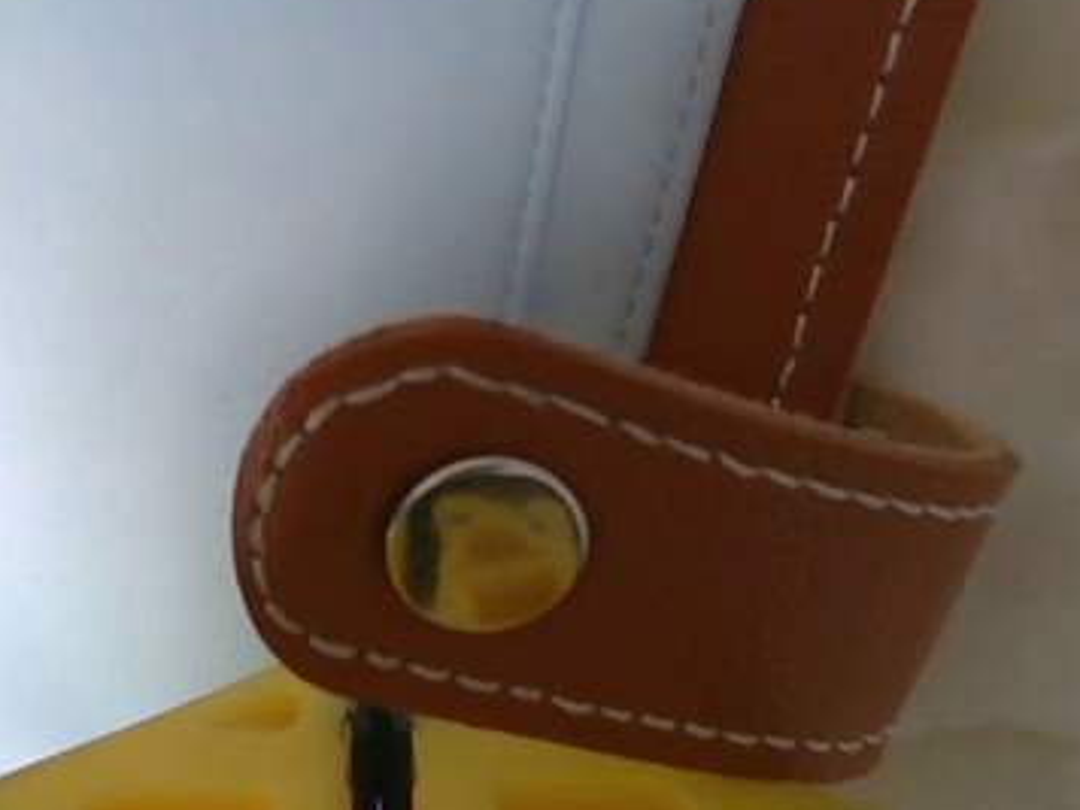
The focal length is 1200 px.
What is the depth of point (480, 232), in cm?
7.7
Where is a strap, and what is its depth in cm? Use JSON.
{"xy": [750, 617], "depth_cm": 6.5}
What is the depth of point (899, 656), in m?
0.07
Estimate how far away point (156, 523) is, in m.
0.09
